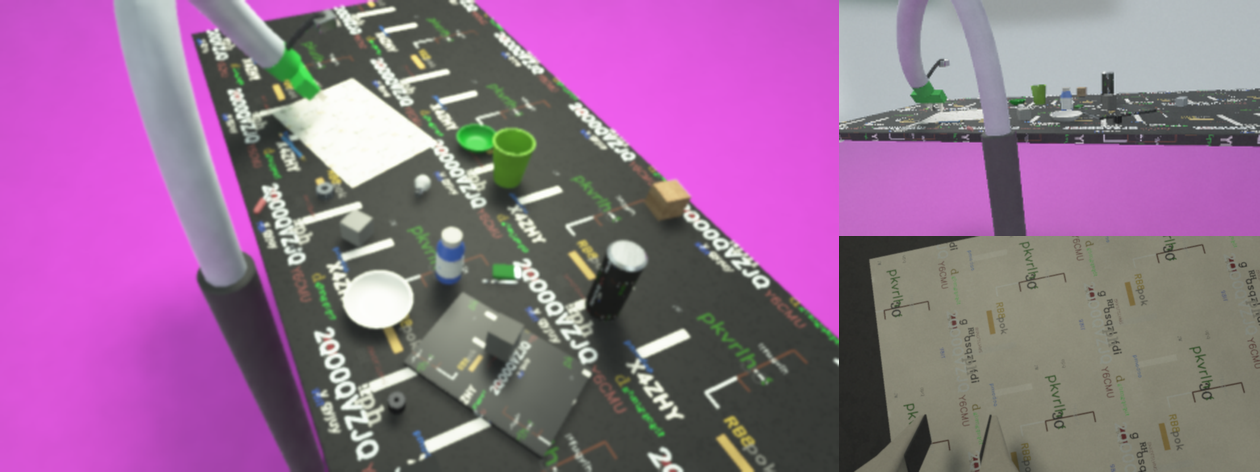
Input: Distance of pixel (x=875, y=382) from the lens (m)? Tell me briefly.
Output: Roughly 0.203 m.
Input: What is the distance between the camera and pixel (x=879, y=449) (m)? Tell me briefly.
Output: I'd estimate 0.197 m.
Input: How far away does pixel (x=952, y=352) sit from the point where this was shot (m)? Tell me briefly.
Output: About 0.203 m.
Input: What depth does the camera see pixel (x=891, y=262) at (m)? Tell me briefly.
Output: That's 0.213 m.
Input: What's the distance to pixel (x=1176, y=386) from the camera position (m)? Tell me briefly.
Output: Close to 0.193 m.
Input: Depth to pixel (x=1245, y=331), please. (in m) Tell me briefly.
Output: Maybe 0.195 m.
